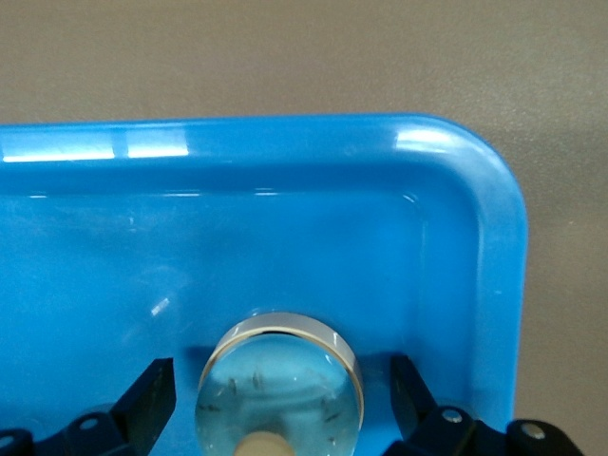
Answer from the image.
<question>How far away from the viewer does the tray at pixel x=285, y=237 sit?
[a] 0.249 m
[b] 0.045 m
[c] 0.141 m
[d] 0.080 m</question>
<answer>c</answer>
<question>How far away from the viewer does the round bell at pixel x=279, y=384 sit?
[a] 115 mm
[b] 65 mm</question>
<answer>a</answer>
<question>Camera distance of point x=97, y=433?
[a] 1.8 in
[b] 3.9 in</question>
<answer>b</answer>
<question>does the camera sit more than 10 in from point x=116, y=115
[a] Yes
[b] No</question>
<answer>b</answer>
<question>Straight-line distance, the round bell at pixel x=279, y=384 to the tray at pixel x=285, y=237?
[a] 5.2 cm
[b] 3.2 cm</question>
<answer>a</answer>
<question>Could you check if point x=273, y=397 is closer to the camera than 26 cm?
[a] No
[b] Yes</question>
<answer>b</answer>
